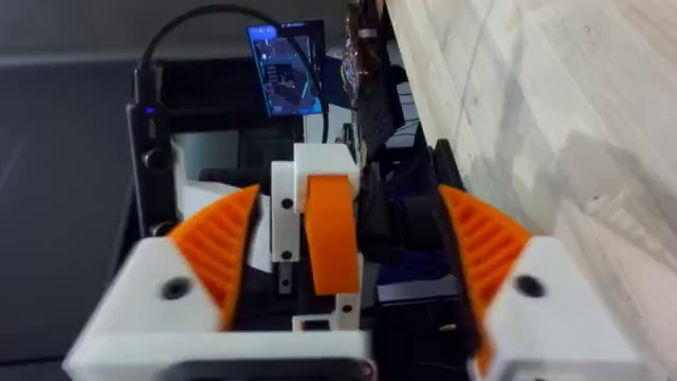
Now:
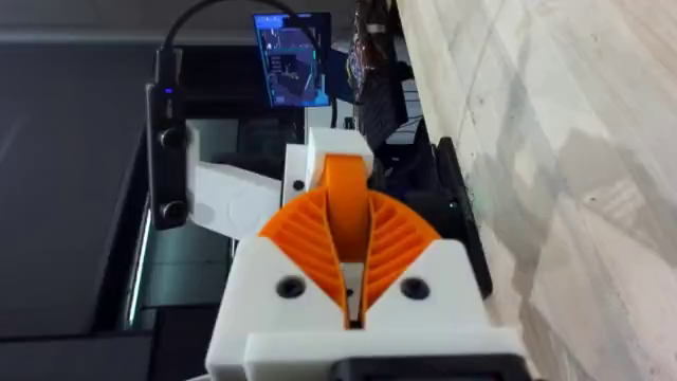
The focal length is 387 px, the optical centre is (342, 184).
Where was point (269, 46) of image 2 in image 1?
[264, 56]
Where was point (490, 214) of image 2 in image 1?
hidden
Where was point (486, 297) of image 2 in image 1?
hidden
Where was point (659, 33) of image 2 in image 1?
[656, 20]
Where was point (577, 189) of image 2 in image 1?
[579, 192]
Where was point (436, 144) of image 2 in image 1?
[433, 146]
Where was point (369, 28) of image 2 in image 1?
[361, 33]
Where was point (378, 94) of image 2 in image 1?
[373, 99]
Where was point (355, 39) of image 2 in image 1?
[348, 45]
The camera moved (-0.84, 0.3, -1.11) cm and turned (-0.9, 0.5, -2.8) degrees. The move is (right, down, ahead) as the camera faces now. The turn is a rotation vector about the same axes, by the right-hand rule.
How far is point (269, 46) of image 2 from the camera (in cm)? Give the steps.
Same point in image 1: (264, 56)
Lens distortion: small
Without the rotation = (264, 56) rotated by (0.9, -0.5, 2.8) degrees = (267, 45)
Parallax in x = 267 - 269 = -2 px, too small to triangulate
Depth by eye: about 178.7 cm
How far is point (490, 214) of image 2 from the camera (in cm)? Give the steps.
Same point in image 1: hidden, so can't triangulate
Depth by eye: about 37.8 cm
